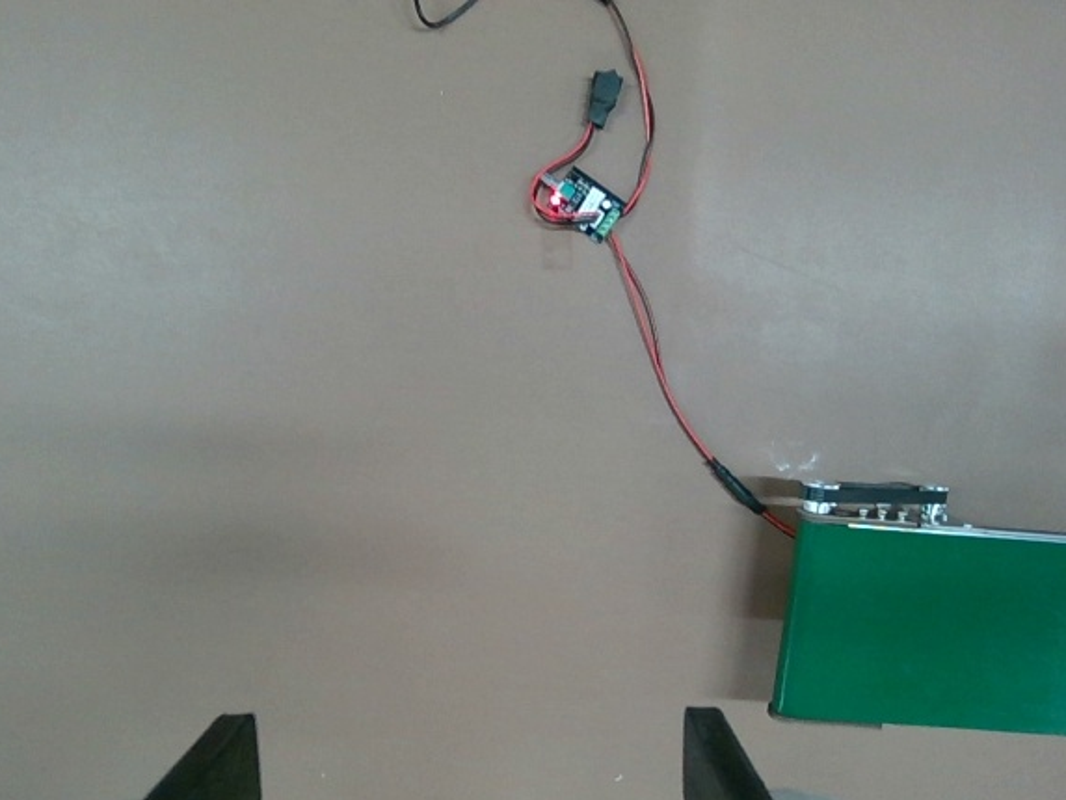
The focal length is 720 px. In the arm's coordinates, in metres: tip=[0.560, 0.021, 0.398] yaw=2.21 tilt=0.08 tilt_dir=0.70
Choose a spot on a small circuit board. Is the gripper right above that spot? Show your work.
Small circuit board: at (586, 200)
Where the gripper would land: (505, 448)
Gap right in the image: about 0.064 m
Gap up in the image: about 0.184 m
Image right, in the arm's axes = (cos(yaw), sin(yaw)) = (cos(2.21), sin(2.21)) = (-0.597, 0.803)
Image up, in the arm's axes = (-sin(yaw), cos(yaw)) = (-0.803, -0.597)
Move = gap right * image right + gap up * image up = 0.064 * (-0.597, 0.803) + 0.184 * (-0.803, -0.597) = (-0.186, -0.058) m
New position = tip + move = (0.560, 0.021) + (-0.186, -0.058) = (0.374, -0.037) m
Length of the move = sqrt((-0.186)^2 + (-0.058)^2) = 0.195 m
Lined up (within 0.02 m)? 0.195 >= 0.02, so no
